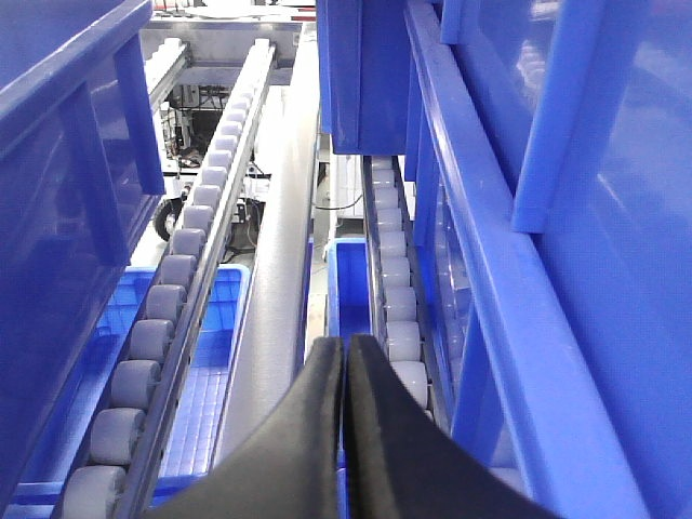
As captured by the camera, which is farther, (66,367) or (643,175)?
(66,367)

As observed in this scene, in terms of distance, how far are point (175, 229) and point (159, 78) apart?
41.2 cm

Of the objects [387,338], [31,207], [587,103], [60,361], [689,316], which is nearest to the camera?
[689,316]

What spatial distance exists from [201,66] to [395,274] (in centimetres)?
65.9

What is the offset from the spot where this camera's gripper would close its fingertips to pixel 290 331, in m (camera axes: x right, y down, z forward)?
(-0.034, 0.024, 0.202)

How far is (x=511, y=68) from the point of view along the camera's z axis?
0.710 ft

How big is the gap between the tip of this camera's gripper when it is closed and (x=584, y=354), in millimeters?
64

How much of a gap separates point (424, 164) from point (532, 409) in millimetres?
302

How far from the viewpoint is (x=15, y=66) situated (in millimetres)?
434

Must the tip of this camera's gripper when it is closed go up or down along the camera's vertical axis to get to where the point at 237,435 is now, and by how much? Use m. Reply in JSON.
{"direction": "down", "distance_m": 0.067}

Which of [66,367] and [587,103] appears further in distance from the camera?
[66,367]

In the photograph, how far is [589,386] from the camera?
12.4 cm

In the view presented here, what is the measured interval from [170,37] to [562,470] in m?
0.944

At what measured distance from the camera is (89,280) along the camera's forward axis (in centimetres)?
34.7

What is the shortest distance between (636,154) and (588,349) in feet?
0.165

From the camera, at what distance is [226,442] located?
267 millimetres

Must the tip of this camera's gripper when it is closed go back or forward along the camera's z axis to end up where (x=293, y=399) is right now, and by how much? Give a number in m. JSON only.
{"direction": "back", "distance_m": 0.033}

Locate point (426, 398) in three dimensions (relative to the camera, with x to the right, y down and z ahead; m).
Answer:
(0.049, 0.095, 0.325)

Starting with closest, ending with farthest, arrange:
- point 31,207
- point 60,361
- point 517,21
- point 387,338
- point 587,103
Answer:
point 587,103 → point 517,21 → point 31,207 → point 60,361 → point 387,338

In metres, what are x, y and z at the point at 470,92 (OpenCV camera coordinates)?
(0.065, -0.078, 0.280)

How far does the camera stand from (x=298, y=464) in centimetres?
6.9

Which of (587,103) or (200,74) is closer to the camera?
(587,103)

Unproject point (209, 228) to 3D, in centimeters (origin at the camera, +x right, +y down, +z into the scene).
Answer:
(-12.0, -1.1, 47.0)

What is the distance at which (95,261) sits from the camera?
1.164ft

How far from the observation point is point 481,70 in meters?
0.261

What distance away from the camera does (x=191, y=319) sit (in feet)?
1.280

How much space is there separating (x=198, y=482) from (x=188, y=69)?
0.943m
